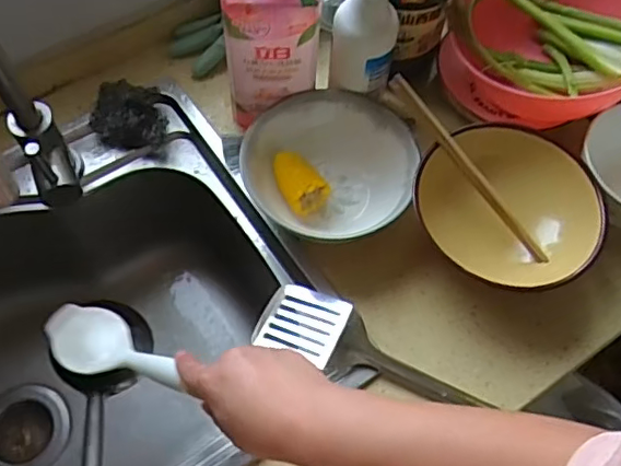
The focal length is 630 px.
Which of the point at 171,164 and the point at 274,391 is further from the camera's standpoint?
the point at 171,164

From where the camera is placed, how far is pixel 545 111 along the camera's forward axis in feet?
2.161

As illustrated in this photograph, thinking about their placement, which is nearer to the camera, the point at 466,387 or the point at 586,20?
the point at 466,387

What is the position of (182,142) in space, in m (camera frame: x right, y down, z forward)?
(-0.143, -0.100, 0.703)

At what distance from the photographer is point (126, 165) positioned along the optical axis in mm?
696

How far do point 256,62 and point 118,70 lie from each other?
194mm

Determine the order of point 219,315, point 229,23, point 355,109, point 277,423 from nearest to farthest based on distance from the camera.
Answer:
point 277,423
point 229,23
point 355,109
point 219,315

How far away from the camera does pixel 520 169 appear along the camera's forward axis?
60.9 cm

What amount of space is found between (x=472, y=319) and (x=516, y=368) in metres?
0.059

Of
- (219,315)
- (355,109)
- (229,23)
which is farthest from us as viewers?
(219,315)

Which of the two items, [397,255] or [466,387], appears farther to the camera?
[397,255]

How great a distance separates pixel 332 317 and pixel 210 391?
7.53 inches

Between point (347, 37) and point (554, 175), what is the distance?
0.235 meters

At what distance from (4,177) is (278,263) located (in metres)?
0.325

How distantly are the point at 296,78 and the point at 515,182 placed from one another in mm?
238

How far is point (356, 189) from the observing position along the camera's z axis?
654mm

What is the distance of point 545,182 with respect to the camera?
1.970ft

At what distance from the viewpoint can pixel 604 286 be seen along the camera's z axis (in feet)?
2.047

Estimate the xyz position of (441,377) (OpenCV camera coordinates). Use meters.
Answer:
(0.121, 0.134, 0.587)

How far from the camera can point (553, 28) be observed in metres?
0.649

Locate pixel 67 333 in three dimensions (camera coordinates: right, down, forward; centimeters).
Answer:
(-22.2, 9.1, 57.5)

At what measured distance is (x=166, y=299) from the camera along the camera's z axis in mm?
805

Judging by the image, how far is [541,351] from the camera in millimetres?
605
